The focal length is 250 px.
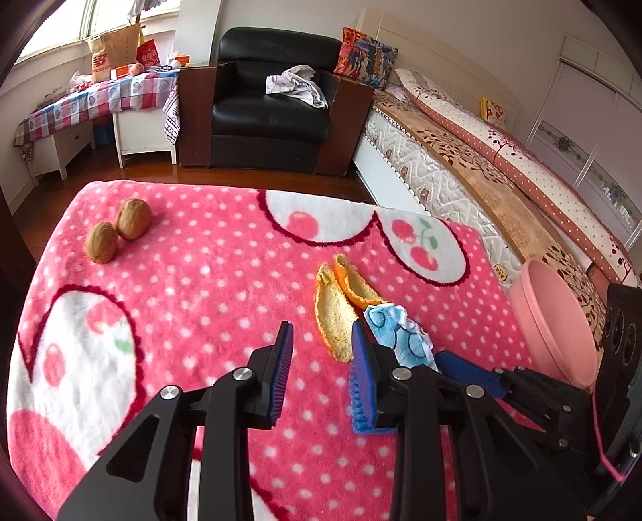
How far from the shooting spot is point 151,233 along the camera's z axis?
18.5 cm

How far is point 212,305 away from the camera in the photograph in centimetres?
16.2

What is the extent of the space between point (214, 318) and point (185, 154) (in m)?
1.21

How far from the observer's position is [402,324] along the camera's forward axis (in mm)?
153

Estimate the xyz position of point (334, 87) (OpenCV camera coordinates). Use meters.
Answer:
(0.060, -0.838, 0.956)

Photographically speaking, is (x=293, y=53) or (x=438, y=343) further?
(x=293, y=53)

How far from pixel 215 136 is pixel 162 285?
109.6 cm

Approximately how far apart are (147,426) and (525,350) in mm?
317

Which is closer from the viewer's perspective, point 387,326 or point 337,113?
point 387,326

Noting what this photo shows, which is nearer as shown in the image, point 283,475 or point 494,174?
point 283,475

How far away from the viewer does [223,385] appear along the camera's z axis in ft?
0.23

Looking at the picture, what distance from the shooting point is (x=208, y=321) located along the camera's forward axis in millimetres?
154

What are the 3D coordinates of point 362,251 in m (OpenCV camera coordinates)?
(0.039, -0.012, 0.234)

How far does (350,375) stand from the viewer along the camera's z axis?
0.509ft

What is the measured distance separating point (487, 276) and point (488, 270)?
0.01 m

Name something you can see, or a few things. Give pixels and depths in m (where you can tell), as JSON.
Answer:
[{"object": "wrapper", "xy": [401, 337], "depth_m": 0.153}, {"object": "black armchair", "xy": [273, 108], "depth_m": 0.965}, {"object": "bed", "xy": [462, 160], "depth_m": 0.606}, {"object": "checked-cloth table", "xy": [100, 100]}, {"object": "orange peel", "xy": [337, 317], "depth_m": 0.175}, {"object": "pink bin", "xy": [554, 321]}]

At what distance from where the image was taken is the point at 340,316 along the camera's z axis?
0.18 meters

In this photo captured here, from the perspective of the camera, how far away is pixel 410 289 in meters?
0.22
